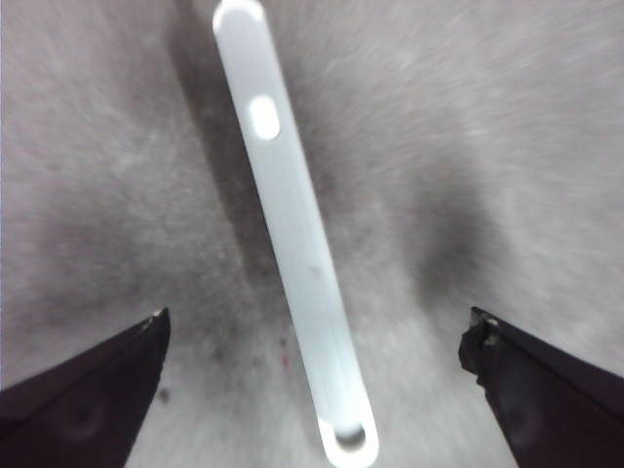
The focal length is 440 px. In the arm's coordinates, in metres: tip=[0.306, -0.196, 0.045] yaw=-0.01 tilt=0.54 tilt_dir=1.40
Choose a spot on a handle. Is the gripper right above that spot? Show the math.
Handle: at (293, 235)
Spot straight below the gripper: (312, 322)
Gap right in the image ~ -0.007 m
Gap up in the image ~ 0.031 m
Image right, in the arm's axes = (cos(yaw), sin(yaw)) = (cos(-0.01), sin(-0.01)) = (1.000, -0.010)
Image up, in the arm's axes = (-sin(yaw), cos(yaw)) = (0.010, 1.000)
Move = gap right * image right + gap up * image up = -0.007 * (1.000, -0.010) + 0.031 * (0.010, 1.000) = (-0.007, 0.031) m
New position = tip + move = (0.306, -0.196) + (-0.007, 0.031) = (0.299, -0.165) m
Distance to move = sqrt((-0.007)**2 + 0.031**2) = 0.032 m
Lined up (within 0.02 m)? 0.032 >= 0.02, so no
